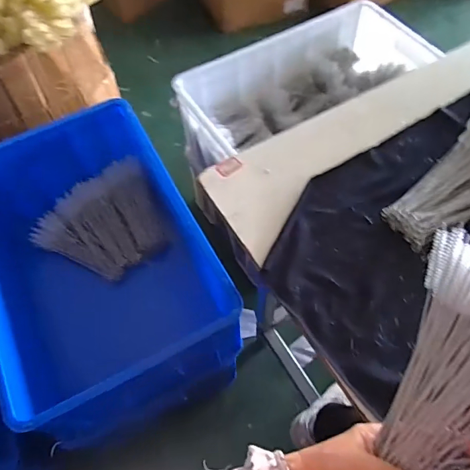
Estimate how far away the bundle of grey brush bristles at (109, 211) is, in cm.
108.7
